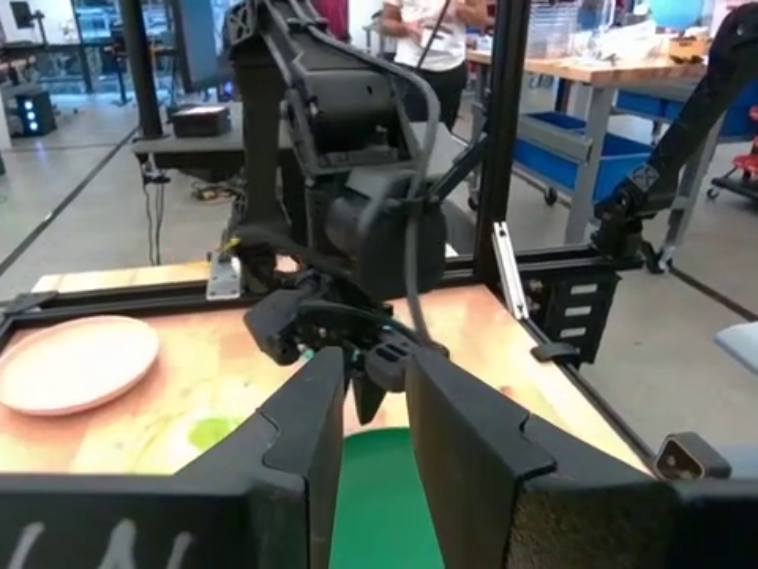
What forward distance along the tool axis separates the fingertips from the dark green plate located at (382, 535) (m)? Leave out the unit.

0.240

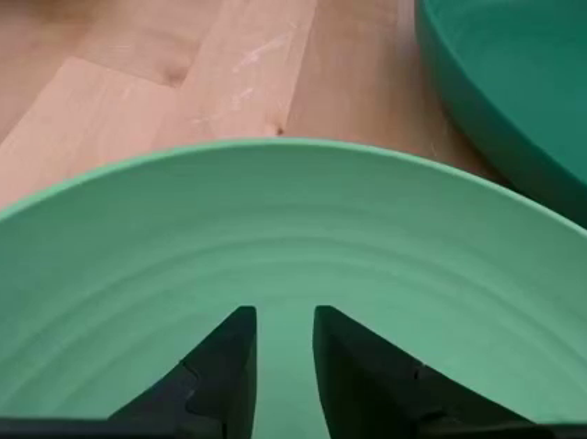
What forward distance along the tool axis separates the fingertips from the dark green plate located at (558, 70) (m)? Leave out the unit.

0.186

